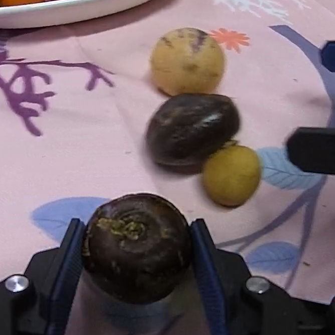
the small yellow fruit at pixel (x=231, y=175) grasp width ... 2.9 centimetres.
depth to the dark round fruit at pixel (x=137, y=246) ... 10.2 centimetres.
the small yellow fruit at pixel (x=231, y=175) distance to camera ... 12.4 centimetres.
